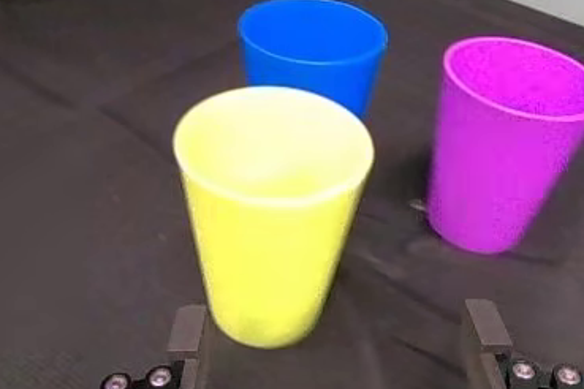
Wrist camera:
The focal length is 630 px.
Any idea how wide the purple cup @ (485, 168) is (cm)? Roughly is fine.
Around 5 cm, I'd say.
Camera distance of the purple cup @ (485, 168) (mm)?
It's roughly 248 mm from the lens.
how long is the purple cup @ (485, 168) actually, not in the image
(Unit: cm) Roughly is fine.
9 cm or so.
